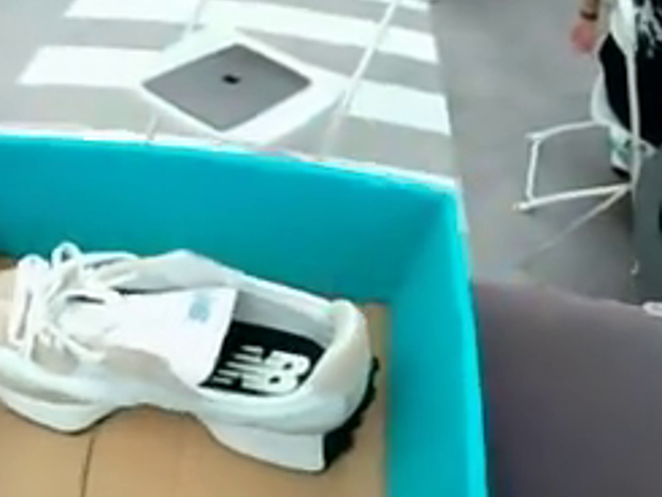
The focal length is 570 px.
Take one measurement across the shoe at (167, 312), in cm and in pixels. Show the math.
Real size ≈ 9.1 cm
Edge pixels: (152, 408), (178, 251)
Apparent size = √((178 - 152)² + (408 - 251)²) = 159 px
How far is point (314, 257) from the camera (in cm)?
41.1
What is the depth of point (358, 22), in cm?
206.6
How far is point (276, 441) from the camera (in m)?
0.361
